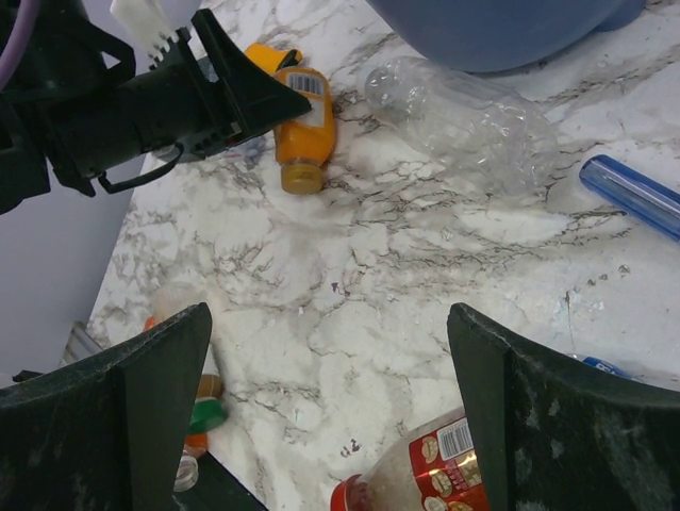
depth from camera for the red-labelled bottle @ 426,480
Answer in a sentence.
Looking through the camera, the red-labelled bottle @ 426,480 is about 23.6 centimeters away.

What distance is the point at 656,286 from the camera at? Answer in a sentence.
From the viewpoint of this photo, the point at 656,286 is 23.3 centimeters away.

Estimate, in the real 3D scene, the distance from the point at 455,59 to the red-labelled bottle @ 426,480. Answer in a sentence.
distance from the point at 455,59 to the red-labelled bottle @ 426,480 is roughly 28.4 centimeters

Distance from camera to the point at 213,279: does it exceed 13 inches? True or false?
true

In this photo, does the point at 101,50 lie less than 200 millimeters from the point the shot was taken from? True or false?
false

